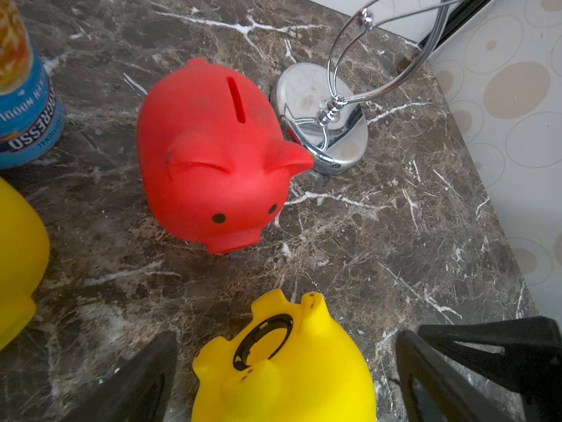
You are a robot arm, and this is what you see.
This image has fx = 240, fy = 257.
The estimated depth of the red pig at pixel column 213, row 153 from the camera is 0.113 meters.
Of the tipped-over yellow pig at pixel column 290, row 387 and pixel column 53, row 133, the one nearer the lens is the tipped-over yellow pig at pixel column 290, row 387.
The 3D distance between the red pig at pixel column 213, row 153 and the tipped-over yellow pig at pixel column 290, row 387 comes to 0.113 meters.
